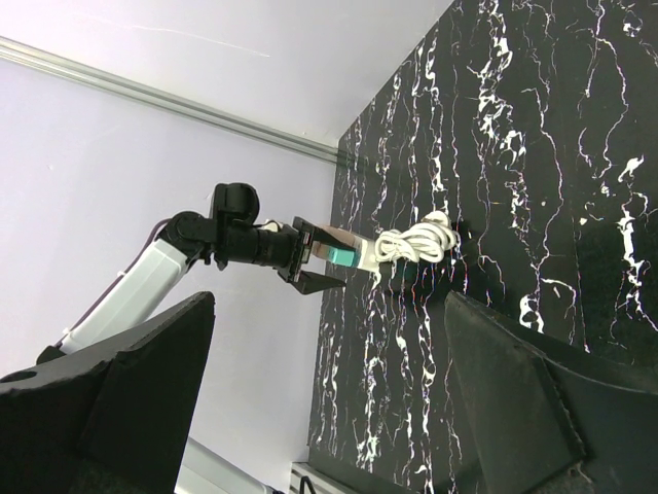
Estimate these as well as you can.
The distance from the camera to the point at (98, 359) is 87 millimeters.
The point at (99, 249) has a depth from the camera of 786 millimeters.
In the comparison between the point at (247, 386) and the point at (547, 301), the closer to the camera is the point at (547, 301).
